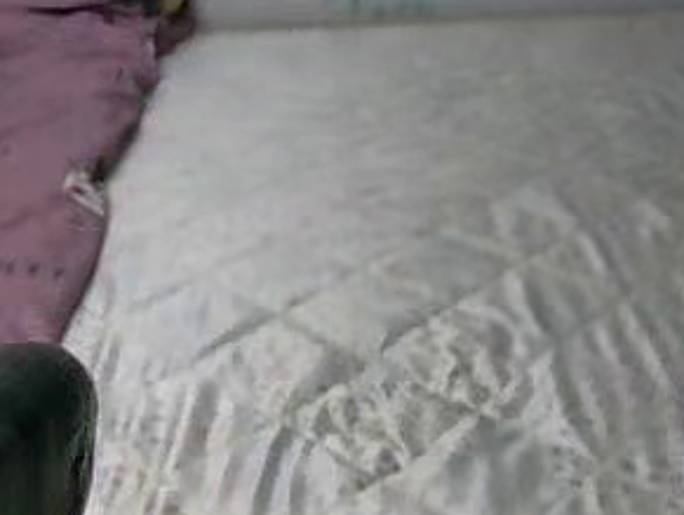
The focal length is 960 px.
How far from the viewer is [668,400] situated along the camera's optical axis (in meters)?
0.638

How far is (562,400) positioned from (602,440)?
0.155ft

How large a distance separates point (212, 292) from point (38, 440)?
2.335 feet

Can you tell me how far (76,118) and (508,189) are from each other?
0.471 meters

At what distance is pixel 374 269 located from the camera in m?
0.813

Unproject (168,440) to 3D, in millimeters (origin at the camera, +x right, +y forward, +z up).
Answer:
(-115, 626, -121)

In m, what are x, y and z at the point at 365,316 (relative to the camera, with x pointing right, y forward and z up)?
(0.018, 0.747, -0.046)

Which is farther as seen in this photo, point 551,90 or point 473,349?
point 551,90

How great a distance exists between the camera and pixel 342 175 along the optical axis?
0.978 meters

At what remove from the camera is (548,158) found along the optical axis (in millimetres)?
989

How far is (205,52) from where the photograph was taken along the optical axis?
133.5 centimetres

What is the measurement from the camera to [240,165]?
100.9cm

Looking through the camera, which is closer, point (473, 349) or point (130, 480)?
point (130, 480)

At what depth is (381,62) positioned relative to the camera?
1.273 m

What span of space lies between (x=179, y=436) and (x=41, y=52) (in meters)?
0.756

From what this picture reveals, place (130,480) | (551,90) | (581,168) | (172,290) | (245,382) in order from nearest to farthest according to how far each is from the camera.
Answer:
(130,480), (245,382), (172,290), (581,168), (551,90)

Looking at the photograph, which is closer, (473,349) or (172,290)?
(473,349)

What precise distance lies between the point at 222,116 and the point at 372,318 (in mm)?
469

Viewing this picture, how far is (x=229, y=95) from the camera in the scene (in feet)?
3.920

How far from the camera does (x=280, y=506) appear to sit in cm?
56.6

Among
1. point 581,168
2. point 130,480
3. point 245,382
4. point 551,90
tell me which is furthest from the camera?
point 551,90

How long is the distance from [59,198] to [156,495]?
1.321 feet

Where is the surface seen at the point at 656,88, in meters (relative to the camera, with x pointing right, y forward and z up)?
(0.367, 1.148, 0.196)
